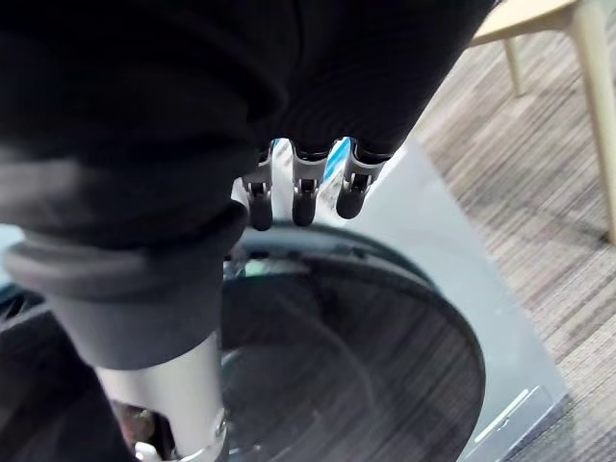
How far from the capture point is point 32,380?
0.122 m

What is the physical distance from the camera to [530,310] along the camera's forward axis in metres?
0.495

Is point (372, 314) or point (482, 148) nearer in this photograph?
point (372, 314)

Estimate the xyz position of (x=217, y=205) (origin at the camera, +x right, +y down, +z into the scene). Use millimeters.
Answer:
(-17, -8, 60)

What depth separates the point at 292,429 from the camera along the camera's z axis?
20.5cm

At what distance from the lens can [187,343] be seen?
6.6 cm

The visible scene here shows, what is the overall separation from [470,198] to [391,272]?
63.0cm

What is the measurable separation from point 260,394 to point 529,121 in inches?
32.78

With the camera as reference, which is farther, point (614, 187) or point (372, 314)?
point (614, 187)

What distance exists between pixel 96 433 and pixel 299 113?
6.97 inches

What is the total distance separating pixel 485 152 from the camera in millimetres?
718

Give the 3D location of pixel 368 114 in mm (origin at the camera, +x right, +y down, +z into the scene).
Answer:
(16, -30, 68)

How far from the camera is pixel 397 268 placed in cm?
18.7

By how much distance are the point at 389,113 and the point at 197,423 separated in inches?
3.65

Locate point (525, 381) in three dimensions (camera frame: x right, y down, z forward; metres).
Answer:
(0.275, 0.170, 0.354)

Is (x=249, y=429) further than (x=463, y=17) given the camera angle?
Yes

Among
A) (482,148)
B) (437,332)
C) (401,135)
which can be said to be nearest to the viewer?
(401,135)

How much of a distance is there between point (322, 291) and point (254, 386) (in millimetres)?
72

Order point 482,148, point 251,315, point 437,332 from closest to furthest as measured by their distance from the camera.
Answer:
point 251,315
point 437,332
point 482,148

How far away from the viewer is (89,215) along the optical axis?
0.152ft

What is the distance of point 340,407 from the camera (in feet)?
0.685

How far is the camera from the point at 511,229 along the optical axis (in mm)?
585
